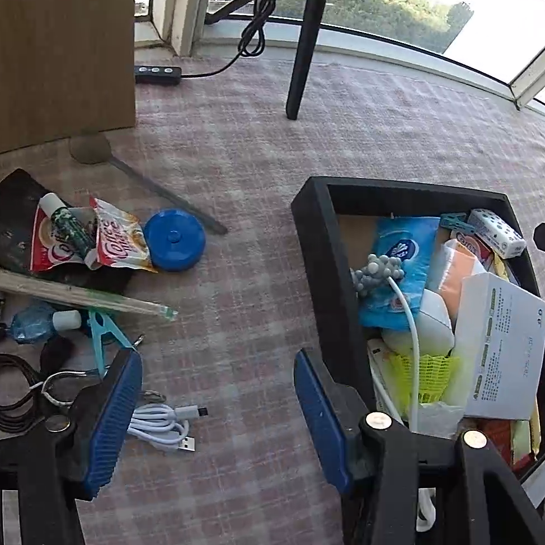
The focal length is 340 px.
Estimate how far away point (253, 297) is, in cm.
25.2
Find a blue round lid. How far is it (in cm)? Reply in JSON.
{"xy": [175, 240], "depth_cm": 24.2}
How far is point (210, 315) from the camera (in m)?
0.240
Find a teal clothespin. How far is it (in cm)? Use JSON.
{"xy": [98, 336], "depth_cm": 20.9}
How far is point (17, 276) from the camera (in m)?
0.209
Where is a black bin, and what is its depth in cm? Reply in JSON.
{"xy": [314, 249], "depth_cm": 25.2}
